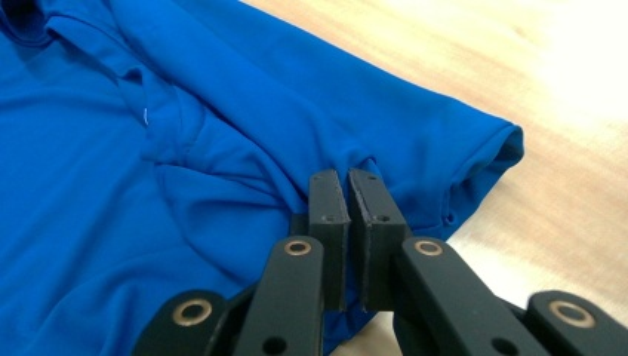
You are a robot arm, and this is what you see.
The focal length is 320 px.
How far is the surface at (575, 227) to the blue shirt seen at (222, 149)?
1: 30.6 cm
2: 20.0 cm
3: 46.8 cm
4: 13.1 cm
4
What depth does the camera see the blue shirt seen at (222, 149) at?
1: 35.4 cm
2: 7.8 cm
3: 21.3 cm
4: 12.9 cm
4
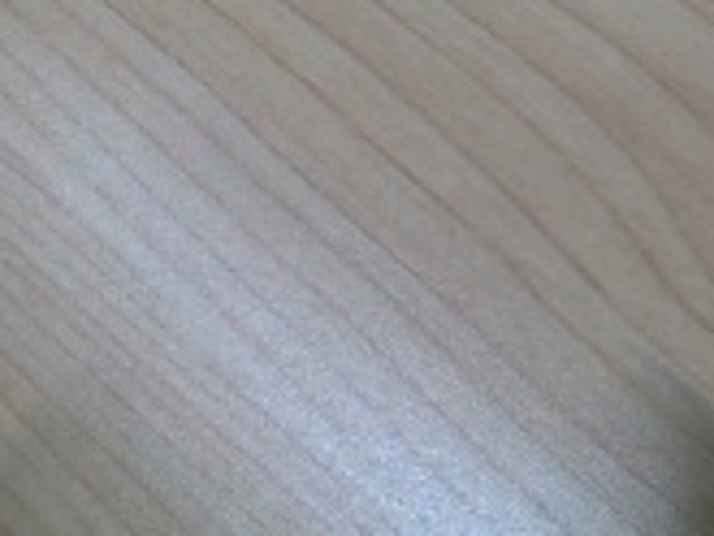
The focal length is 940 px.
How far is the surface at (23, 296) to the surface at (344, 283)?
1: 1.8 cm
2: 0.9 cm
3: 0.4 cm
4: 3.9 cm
4
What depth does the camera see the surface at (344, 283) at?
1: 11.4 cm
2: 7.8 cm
1
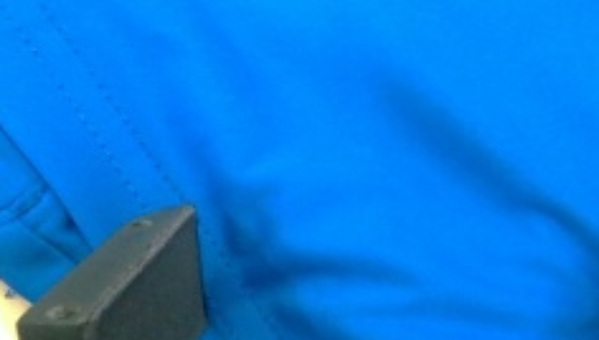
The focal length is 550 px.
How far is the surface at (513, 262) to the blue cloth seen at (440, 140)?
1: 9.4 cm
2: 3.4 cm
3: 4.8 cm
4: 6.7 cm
2
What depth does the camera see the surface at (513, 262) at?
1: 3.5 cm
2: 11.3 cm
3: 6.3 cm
2
